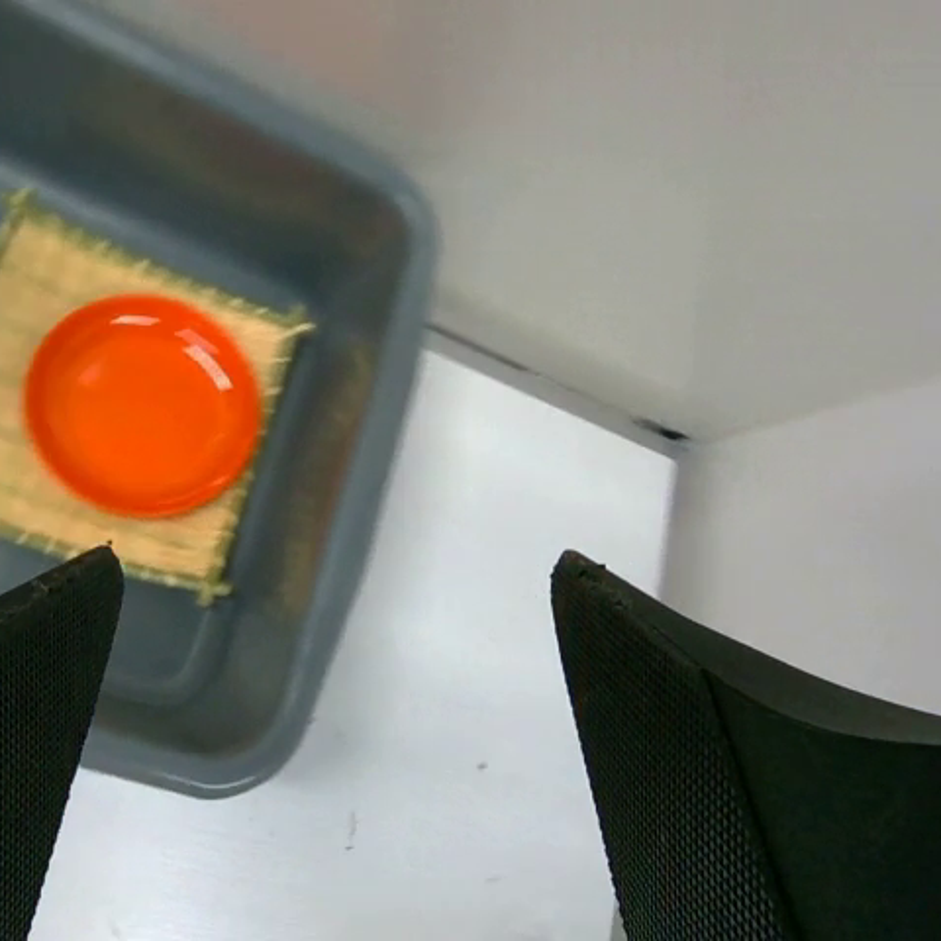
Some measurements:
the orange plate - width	151 mm
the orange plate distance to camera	515 mm
